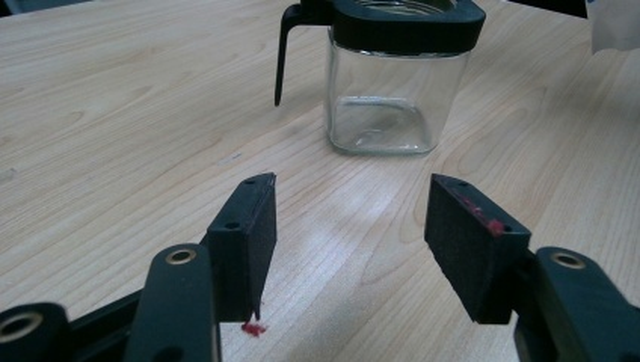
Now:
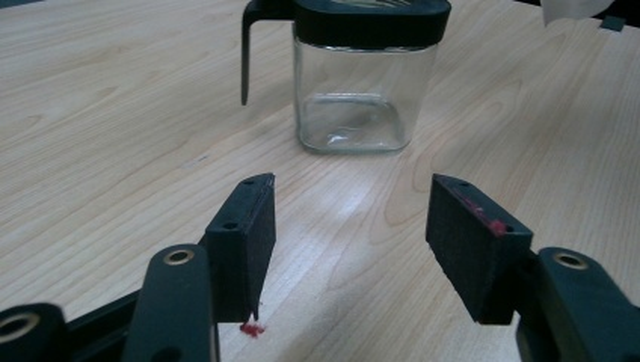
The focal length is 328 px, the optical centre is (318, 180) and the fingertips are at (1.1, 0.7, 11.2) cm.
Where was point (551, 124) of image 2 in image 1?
[577, 130]
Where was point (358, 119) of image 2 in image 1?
[385, 122]
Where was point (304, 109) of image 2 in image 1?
[335, 110]
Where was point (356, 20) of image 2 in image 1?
[392, 27]
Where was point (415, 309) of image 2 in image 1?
[447, 306]
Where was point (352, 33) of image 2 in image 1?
[387, 39]
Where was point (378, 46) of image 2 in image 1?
[412, 51]
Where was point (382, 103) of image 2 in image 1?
[409, 107]
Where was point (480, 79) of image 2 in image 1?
[505, 85]
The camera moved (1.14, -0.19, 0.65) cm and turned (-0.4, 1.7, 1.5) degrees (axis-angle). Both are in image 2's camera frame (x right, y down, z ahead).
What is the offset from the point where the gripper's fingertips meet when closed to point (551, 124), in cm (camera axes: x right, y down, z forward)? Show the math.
Match in image 1: (577, 130)
Lens distortion: small
With the camera's turn undone = (577, 130) rotated by (0.4, -1.7, -1.5) degrees = (560, 122)
Shift in x = 560 - 551 = 9 px, too small to triangulate
Depth by eye: about 23.0 cm
Right of the camera: about 16.5 cm
Down from the camera: about -4.0 cm
From the fingertips = (right, down, depth) - fingertips = (16.5, -4.0, 23.0) - (1.1, 0.7, 11.2) = (15.4, -4.7, 11.8) cm
If I closed now, would that point be between the fingertips? no
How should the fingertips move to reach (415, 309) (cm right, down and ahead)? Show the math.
Match in image 1: (447, 306)
Lens distortion: small
With the camera's turn undone = (447, 306) rotated by (0.4, -1.7, -1.5) degrees = (439, 299)
Shift in x = 439 - 415 = 24 px
Pixels from centre = 439 - 318 = 121 px
Depth = (focal length * move right - pixels from centre * move ahead) / shift = (328 * 1.14 - 121 * 0.65) / 24 = (373.92 - 78.65) / 24 = 295.27 / 24 = 12.3 cm
Right of the camera = (x - centre x) * depth / focal length = (415 - 318) * 12.3 / 328 = 3.6 cm
Down from the camera = (y - centre y) * depth / focal length = (309 - 180) * 12.3 / 328 = 4.8 cm
From the fingertips = (right, down, depth) - fingertips = (3.6, 4.8, 12.3) - (1.1, 0.7, 11.2) = (2.5, 4.1, 1.1) cm
If I closed now, would that point be between the fingertips? no
